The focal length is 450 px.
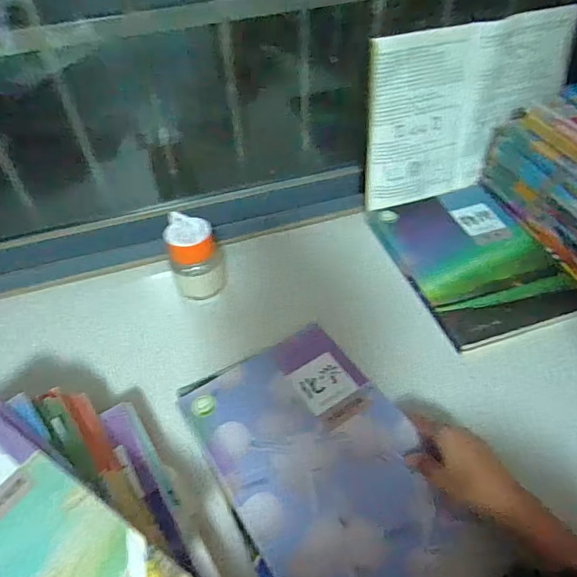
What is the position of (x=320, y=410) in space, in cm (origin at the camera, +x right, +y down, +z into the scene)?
(3.8, 14.6, 52.9)

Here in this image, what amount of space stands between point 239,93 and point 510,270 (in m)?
0.504

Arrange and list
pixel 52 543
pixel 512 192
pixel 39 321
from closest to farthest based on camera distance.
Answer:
pixel 52 543, pixel 39 321, pixel 512 192

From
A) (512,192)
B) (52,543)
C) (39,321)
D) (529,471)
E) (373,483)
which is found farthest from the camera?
(512,192)

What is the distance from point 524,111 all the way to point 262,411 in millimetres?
642

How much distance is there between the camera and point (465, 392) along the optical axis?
575mm

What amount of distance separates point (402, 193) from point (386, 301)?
0.227 m

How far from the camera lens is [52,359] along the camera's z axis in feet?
1.994

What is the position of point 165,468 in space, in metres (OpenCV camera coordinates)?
(-0.130, 0.190, 0.465)

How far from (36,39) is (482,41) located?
0.648 metres

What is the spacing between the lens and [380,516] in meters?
0.451

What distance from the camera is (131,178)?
0.773 m

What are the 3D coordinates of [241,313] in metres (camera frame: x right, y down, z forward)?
(-0.075, 0.040, 0.719)

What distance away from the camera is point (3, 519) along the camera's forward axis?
1.146 feet

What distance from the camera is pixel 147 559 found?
1.053 ft

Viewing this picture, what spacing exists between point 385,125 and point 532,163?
242mm

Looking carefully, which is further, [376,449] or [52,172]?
[52,172]

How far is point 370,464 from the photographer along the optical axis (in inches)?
18.91

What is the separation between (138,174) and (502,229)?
615 mm

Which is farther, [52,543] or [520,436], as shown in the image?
[520,436]

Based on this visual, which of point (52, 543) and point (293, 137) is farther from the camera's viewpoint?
point (293, 137)

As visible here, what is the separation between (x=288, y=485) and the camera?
47.0 centimetres

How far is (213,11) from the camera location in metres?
0.642
